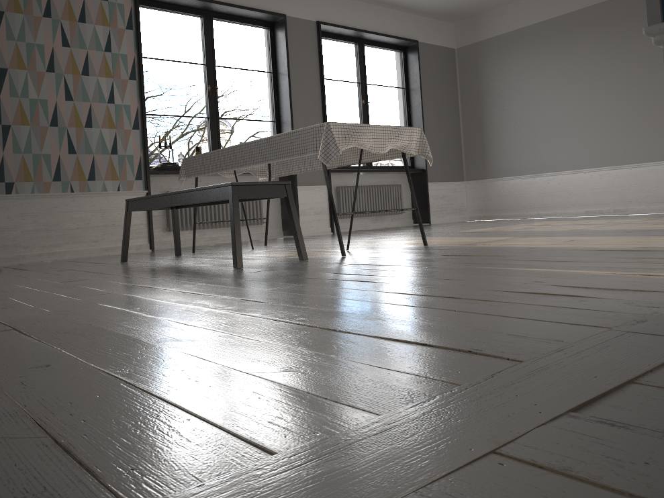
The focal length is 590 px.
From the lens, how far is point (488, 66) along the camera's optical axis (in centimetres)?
843

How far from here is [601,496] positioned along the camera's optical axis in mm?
528

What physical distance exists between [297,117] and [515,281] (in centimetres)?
540

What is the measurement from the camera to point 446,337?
1.16 metres

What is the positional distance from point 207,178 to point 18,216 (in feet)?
6.60

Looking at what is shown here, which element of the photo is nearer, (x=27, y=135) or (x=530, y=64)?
(x=27, y=135)

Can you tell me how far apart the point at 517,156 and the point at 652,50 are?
2115 mm

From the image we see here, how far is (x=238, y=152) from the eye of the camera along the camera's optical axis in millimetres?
4144

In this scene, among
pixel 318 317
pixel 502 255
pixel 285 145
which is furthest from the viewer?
pixel 285 145

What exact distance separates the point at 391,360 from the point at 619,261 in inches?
63.1

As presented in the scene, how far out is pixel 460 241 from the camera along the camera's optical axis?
4.06m

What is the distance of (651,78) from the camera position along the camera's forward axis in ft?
22.2

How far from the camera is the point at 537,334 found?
45.5 inches

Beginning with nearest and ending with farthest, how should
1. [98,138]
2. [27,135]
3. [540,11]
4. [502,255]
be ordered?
[502,255]
[27,135]
[98,138]
[540,11]

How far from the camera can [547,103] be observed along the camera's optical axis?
7.79 m

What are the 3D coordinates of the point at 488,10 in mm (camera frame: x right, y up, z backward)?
(2237, 3408, -8269)

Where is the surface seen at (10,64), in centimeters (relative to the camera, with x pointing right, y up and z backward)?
(-277, 159, -501)

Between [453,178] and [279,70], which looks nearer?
[279,70]

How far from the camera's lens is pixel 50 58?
5211 millimetres

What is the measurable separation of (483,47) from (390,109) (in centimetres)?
4420

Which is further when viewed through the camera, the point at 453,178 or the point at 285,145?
the point at 453,178

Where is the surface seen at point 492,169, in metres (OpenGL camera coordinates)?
(2.33, 1.16, -8.57)

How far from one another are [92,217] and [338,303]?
4.39 meters
